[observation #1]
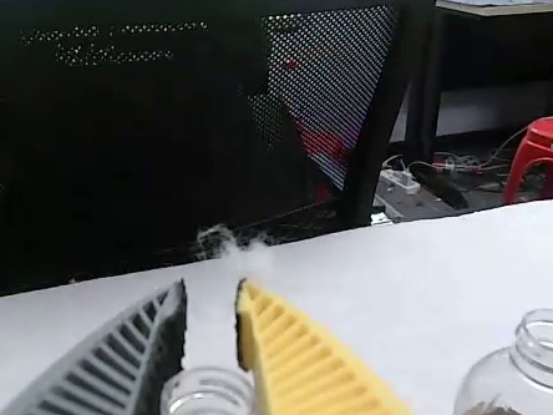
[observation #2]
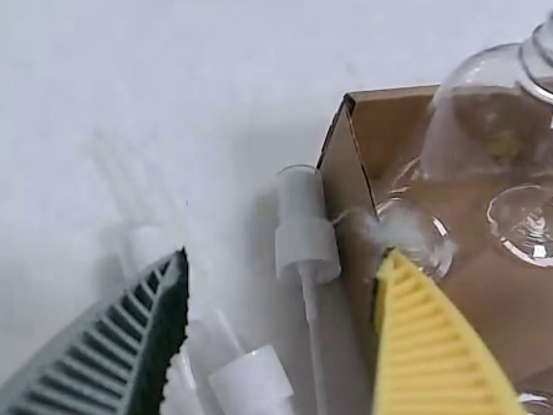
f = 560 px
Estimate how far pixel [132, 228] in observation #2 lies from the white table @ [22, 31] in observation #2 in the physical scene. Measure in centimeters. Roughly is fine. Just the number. 12
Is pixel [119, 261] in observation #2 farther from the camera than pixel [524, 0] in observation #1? no
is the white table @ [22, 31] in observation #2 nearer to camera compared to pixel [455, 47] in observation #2 yes
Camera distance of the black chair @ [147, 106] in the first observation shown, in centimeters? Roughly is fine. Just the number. 45
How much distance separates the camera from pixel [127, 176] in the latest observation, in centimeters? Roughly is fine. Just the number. 22
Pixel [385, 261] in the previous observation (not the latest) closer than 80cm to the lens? yes
